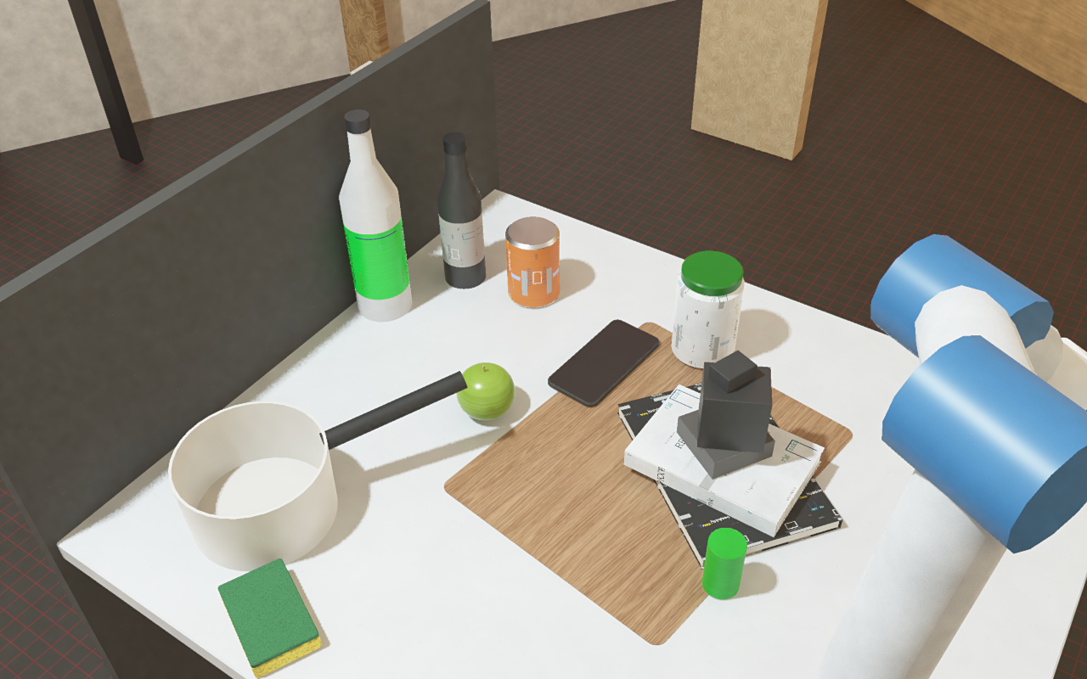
What distance separates the phone @ (603, 362) from the camera, in cm? A rough figure will do. Don't use digits.

One hundred thirty-six centimetres.

how far between the phone @ (603, 362) and the box @ (734, 413)
Give it in cm. A rough figure will do. Don't use digits.

Twenty-seven centimetres.

What's the distance from my viewpoint to the box @ (734, 413), in cm? A rough figure will do. Don't use digits.

One hundred twelve centimetres.

How much more depth does the spot at (301, 26) have than the block @ (732, 371), in cm? A rough figure will do. Don't use digits.

Two hundred sixty-five centimetres.

depth of the spot at (455, 398)
Give it in cm. A rough figure will do. Don't use digits.

One hundred thirty-two centimetres.

What's the camera depth reading for the cylinder @ (723, 563), in cm? A rough figure will do. Don't use digits.

One hundred five centimetres.

